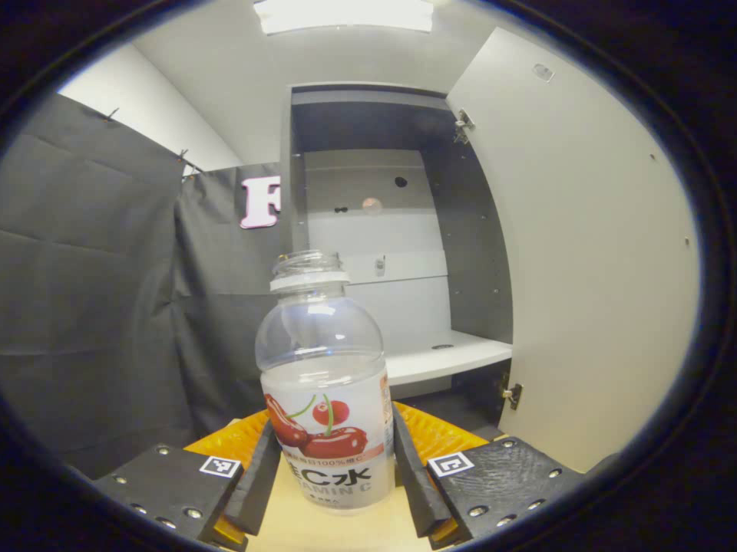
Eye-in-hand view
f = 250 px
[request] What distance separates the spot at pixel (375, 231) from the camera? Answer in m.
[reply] 0.356 m
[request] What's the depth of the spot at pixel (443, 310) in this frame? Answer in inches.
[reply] 14.4 in
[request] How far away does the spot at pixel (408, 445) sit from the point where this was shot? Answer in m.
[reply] 0.090 m
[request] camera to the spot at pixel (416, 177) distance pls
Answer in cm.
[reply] 37.9 cm
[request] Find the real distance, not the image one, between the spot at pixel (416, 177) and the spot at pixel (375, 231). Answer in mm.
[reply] 136 mm
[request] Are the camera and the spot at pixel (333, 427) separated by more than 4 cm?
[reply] Yes
